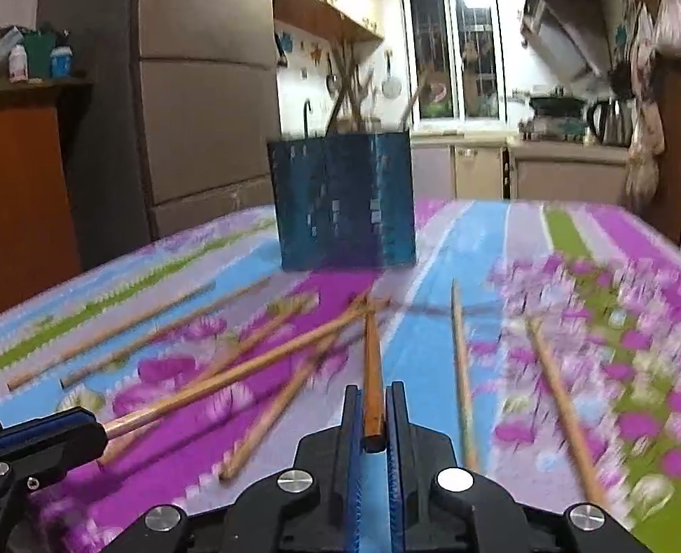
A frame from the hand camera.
camera distance: the fridge seen at x=183, y=38 less than the spot at pixel x=334, y=367?
No
Not the pixel distance, the real one: how far is the spot at pixel x=580, y=3 from the fridge seen at x=183, y=38? (in centimetres) A rough figure will do.
191 cm
Out of the spot at pixel x=469, y=63 and the spot at pixel x=580, y=3, which one is the farther away?
The spot at pixel x=469, y=63
is the camera less than 11 cm away from the spot at pixel x=114, y=528
No
What is the direct line distance between the spot at pixel x=483, y=192 and the spot at pixel x=469, y=63? (in centimetres) A rough figure will do.
120 cm
